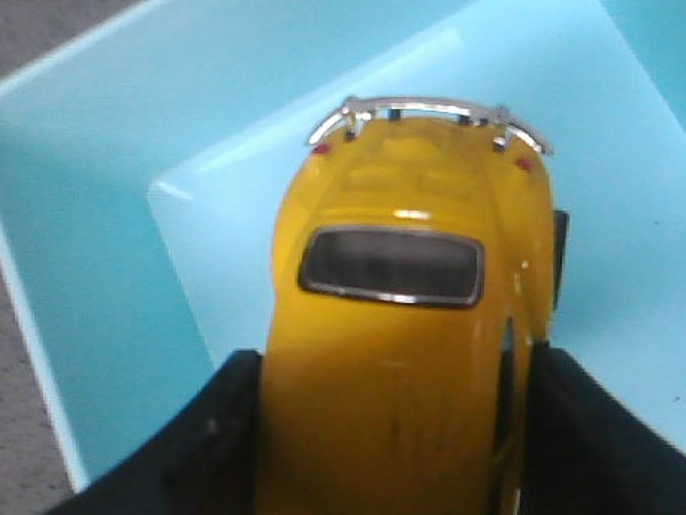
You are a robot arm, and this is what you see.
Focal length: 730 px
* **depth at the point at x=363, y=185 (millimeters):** 110
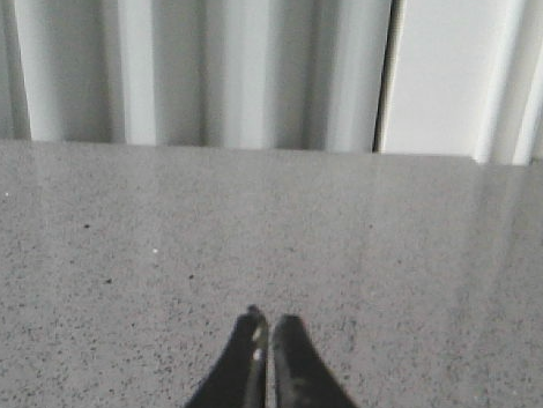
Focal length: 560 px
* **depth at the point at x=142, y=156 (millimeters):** 659
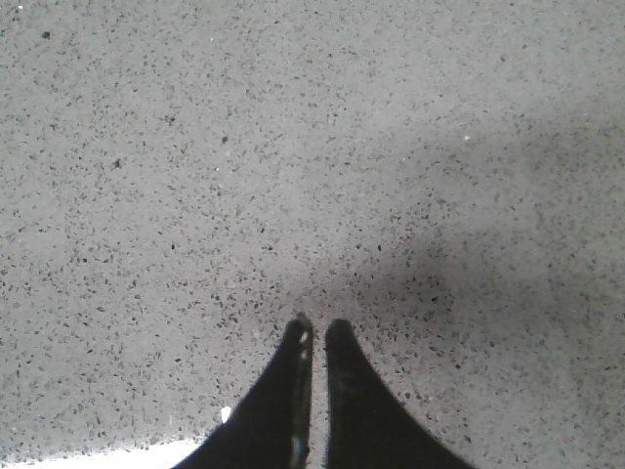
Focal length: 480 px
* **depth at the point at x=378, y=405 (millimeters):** 79
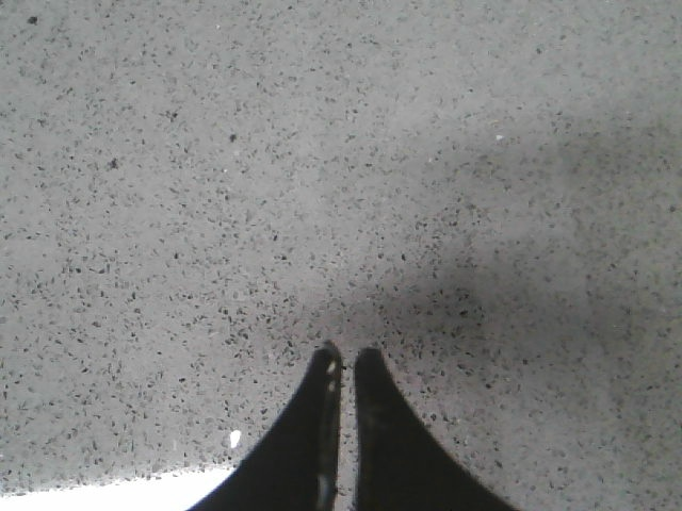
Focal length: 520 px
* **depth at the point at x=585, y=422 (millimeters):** 249
